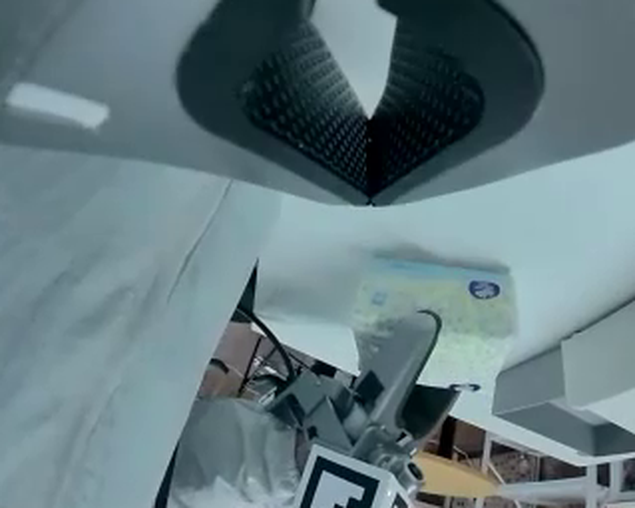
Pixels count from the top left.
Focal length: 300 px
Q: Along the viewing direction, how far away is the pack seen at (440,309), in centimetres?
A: 21.2 cm
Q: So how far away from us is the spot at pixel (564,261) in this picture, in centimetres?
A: 19.5 cm
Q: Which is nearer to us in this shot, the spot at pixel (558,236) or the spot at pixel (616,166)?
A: The spot at pixel (616,166)
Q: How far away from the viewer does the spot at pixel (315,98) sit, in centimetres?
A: 9.6 cm
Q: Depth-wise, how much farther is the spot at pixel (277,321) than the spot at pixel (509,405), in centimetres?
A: 14.5 cm
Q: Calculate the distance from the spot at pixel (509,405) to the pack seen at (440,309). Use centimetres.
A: 18.6 cm
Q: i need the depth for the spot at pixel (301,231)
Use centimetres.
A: 29.1 cm
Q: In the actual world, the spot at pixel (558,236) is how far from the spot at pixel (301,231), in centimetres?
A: 22.0 cm
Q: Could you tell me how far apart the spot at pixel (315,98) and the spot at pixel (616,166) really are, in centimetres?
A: 18.9 cm
